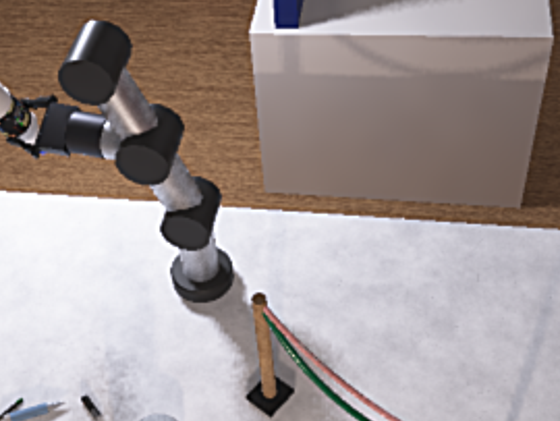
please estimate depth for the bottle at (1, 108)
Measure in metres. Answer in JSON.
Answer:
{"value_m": 1.36}
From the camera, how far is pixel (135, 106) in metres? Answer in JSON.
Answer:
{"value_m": 1.34}
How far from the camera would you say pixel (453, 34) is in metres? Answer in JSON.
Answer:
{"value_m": 2.18}
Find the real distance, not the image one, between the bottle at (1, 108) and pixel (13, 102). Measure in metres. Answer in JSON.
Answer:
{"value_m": 0.03}
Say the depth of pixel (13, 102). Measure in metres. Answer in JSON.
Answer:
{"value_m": 1.38}
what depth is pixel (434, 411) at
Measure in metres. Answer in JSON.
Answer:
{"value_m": 1.49}
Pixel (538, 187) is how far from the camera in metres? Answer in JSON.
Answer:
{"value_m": 2.63}
